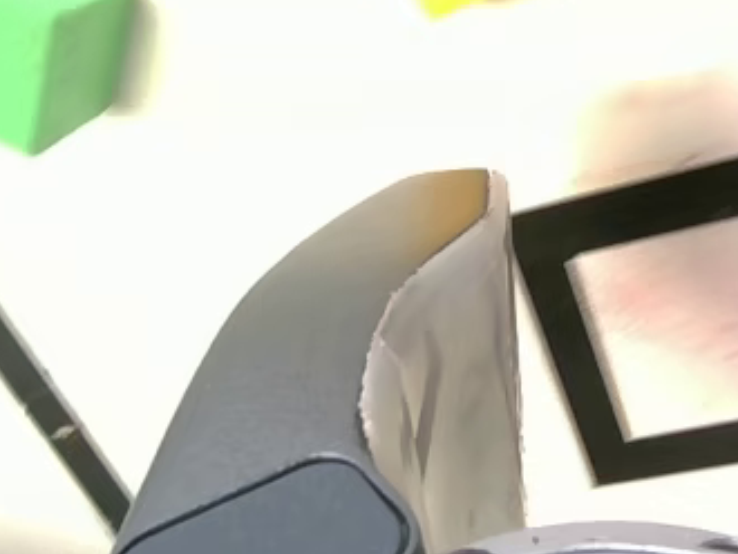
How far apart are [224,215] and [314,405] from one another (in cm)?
19.8

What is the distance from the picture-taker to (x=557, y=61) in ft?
0.730

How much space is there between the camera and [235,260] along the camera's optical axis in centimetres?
28.0

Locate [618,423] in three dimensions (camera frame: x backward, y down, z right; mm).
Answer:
(-276, 48, 81)

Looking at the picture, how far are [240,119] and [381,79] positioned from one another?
44 millimetres

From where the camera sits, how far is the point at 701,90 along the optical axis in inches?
8.52

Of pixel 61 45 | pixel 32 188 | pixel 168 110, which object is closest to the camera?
pixel 61 45

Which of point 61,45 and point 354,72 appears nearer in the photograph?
point 61,45

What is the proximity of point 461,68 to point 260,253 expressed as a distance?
88 mm

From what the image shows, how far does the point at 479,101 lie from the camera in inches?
9.21

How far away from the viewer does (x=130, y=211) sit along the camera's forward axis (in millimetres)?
280

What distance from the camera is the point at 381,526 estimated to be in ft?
0.224

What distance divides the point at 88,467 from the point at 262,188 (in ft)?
0.476

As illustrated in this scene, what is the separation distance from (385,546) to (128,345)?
0.835ft

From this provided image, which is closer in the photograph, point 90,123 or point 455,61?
point 455,61

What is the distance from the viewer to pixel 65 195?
283 mm

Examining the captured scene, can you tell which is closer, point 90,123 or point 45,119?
point 45,119

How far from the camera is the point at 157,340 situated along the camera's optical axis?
0.304m

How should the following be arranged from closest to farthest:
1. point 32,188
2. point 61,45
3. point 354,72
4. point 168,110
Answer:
point 61,45, point 354,72, point 168,110, point 32,188

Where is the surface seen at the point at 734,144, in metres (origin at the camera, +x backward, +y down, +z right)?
(-0.221, -0.036, 0.097)

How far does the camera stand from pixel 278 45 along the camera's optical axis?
0.790 ft

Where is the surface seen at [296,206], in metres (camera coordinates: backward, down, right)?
(-0.265, -0.021, -0.021)

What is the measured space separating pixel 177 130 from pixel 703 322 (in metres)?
0.164
